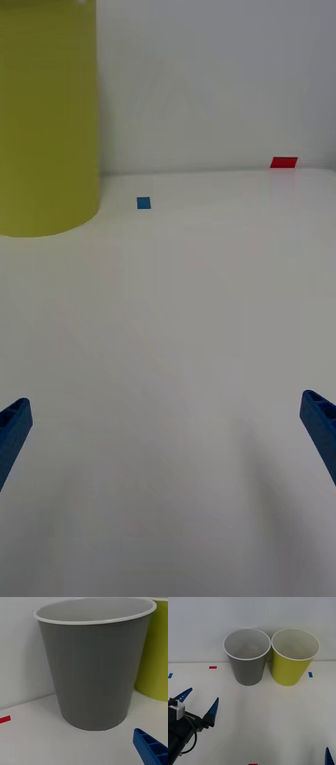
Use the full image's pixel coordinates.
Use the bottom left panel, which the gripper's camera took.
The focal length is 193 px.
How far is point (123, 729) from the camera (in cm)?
39.0
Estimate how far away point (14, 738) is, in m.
0.397
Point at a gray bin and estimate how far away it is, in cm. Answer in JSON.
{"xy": [93, 670], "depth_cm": 31.0}
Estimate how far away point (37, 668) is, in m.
0.468
